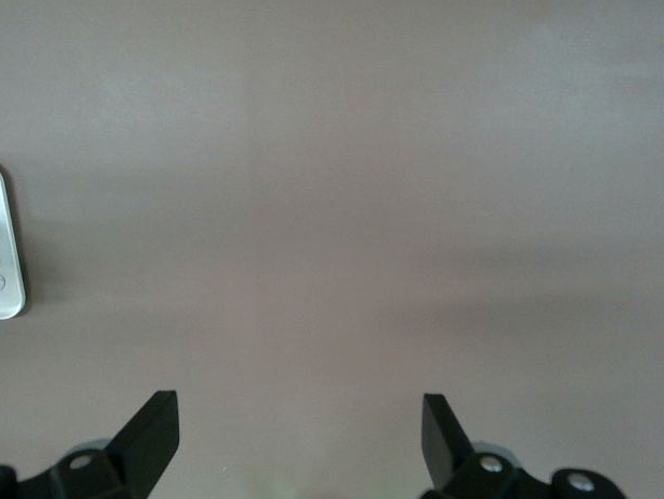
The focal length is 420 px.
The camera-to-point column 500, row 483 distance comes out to 97 mm.
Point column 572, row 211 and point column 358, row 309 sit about 310 mm from each other.
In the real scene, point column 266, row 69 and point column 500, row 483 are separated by 508 mm, point to point.
